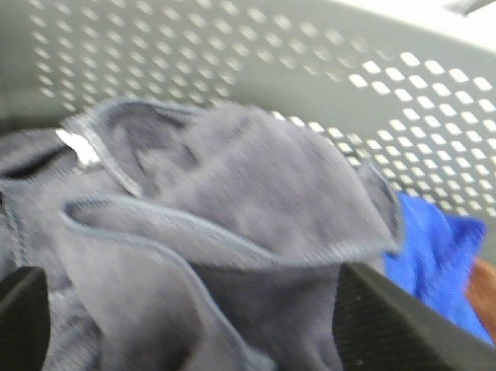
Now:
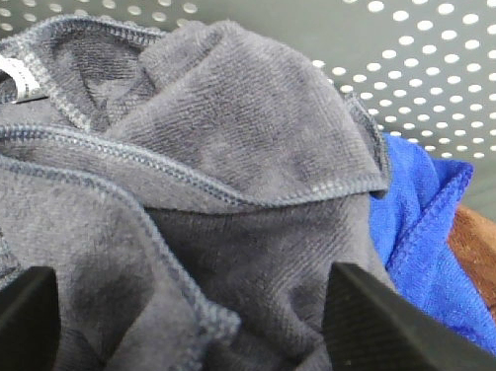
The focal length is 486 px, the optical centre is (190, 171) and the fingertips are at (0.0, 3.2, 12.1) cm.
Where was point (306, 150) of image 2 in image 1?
[325, 216]
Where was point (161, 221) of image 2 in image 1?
[203, 277]
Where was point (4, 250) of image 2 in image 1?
[74, 301]
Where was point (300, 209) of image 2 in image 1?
[323, 268]
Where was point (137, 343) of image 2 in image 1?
out of view
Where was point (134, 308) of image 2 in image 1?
[185, 353]
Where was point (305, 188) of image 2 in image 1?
[326, 249]
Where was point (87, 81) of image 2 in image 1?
[138, 153]
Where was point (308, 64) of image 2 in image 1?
[325, 142]
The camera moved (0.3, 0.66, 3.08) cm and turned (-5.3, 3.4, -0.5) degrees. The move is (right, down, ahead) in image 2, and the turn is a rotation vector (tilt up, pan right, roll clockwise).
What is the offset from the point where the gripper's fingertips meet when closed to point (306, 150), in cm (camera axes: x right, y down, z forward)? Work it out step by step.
Match in image 1: (325, 216)
Lens distortion: small
With the camera's turn undone = (325, 216) rotated by (5.3, -3.4, 0.5) degrees = (294, 172)
Disparity in y = 172 - 150 = 22 px
Pixels from centre = 172 - 171 = 1 px
Depth = (focal length * move down - pixels from centre * move ahead) / disparity = (486 * 0.66 - 1 * 3.08) / 22 = (320.76 - 3.08) / 22 = 317.68 / 22 = 14.4 cm
Right of the camera = (x - centre x) * depth / focal length = (306 - 190) * 14.4 / 486 = 3.4 cm
Down from the camera = (y - centre y) * depth / focal length = (150 - 171) * 14.4 / 486 = -0.6 cm
From the fingertips = (right, down, depth) - fingertips = (3.4, -0.6, 14.4) - (0.0, 3.2, 12.1) = (3.4, -3.8, 2.3) cm
If I closed now, would that point be between the fingertips? no
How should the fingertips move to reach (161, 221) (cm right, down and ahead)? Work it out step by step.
Match in image 1: (203, 277)
Lens distortion: small
With the camera's turn undone = (203, 277) rotated by (5.3, -3.4, 0.5) degrees = (173, 231)
Disparity in x = 173 - 161 = 12 px
Pixels from centre = 173 - 190 = -17 px
Depth = (focal length * move right - pixels from centre * move ahead) / disparity = (486 * 0.3 - (-17) * 3.08) / 12 = (145.8 - (-52.36)) / 12 = 198.16 / 12 = 16.5 cm
Right of the camera = (x - centre x) * depth / focal length = (161 - 190) * 16.5 / 486 = -1.0 cm
Down from the camera = (y - centre y) * depth / focal length = (221 - 171) * 16.5 / 486 = 1.7 cm
From the fingertips = (right, down, depth) - fingertips = (-1.0, 1.7, 16.5) - (0.0, 3.2, 12.1) = (-1.0, -1.5, 4.4) cm
If I closed now, would that point be between the fingertips? no
